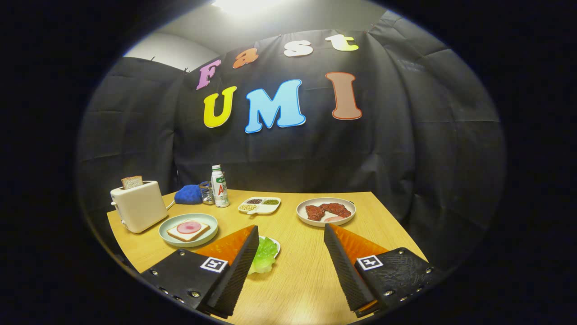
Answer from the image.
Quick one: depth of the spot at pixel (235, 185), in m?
0.739 m
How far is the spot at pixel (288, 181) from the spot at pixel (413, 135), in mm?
606 mm
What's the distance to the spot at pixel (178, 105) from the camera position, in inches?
30.2 in
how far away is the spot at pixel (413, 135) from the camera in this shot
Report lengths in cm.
44.8 cm
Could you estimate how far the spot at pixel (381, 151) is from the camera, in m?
0.541 m
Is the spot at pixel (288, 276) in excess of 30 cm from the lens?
No
